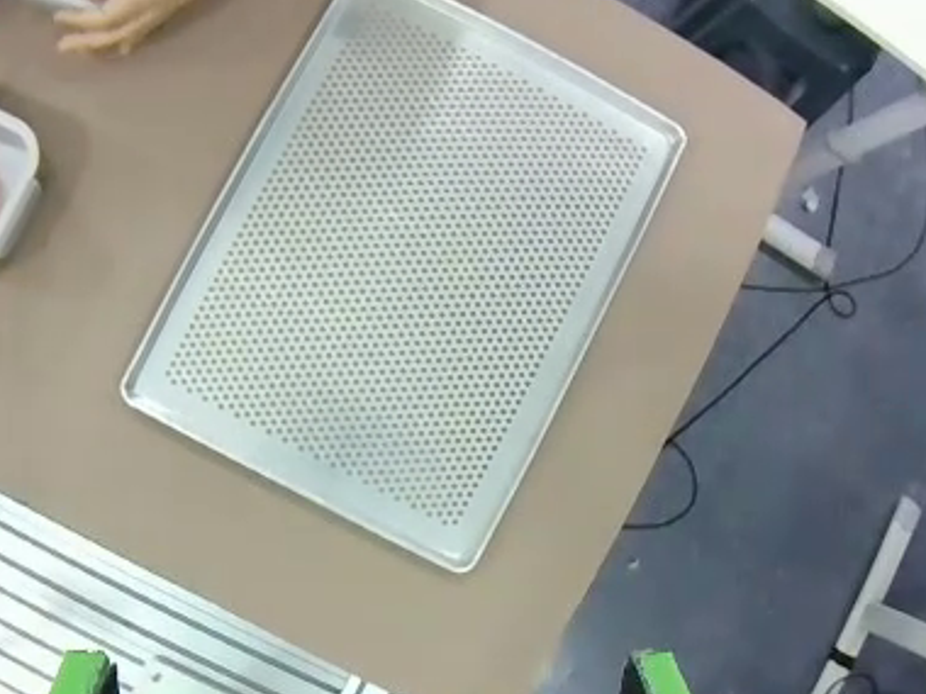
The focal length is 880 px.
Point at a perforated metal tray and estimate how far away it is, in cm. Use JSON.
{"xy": [376, 322], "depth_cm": 67.6}
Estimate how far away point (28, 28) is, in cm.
65.9
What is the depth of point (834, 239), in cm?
158.6
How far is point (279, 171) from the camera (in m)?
0.669
